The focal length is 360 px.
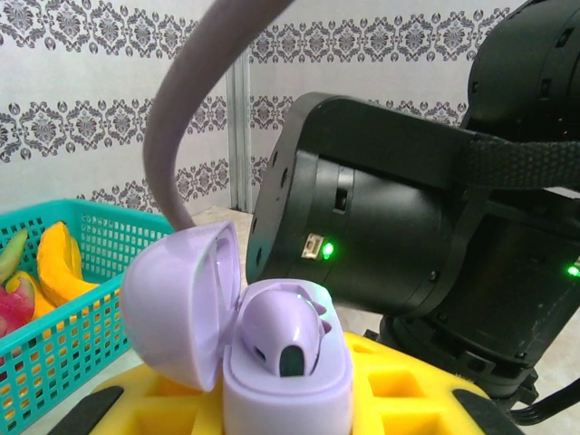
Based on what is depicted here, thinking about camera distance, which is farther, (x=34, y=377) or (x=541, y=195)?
(x=34, y=377)

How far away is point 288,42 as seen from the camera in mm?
694

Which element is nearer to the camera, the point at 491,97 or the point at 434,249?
the point at 434,249

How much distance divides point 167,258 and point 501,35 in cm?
14.6

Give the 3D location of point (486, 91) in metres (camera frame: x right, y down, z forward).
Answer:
(0.078, -0.050, 0.136)

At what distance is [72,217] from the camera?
1.624 ft

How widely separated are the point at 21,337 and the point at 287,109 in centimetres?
62.0

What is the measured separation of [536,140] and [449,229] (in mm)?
49

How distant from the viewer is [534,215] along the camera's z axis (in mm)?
116

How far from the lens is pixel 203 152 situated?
742mm

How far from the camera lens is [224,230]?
3.05 inches

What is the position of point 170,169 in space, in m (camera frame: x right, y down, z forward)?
(-0.022, -0.010, 0.068)

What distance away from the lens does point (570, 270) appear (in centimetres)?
11.4

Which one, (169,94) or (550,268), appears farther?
(550,268)

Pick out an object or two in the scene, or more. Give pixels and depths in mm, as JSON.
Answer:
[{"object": "lilac charging case", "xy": [285, 385], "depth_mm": 55}]

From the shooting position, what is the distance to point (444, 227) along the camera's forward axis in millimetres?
108

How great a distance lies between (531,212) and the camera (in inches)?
4.64

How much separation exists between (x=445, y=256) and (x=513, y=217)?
29mm
